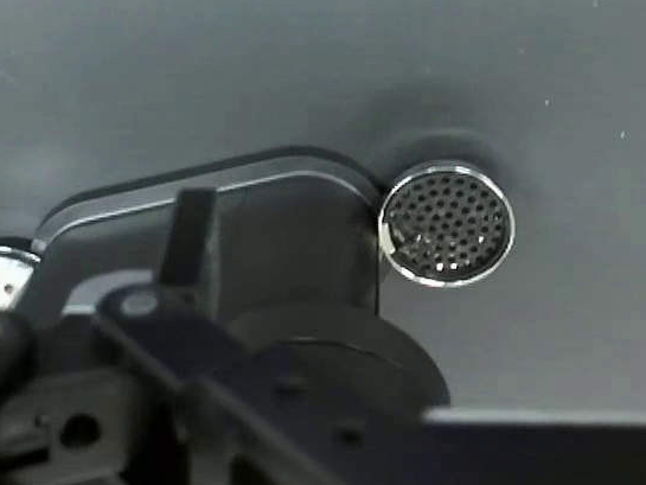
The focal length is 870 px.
A gripper closing on the drip tray needs an opening of about 90 millimeters.
The camera is separated from the drip tray by 580 millimeters.
From where the picture was taken, the machine is about 542 millimeters away.
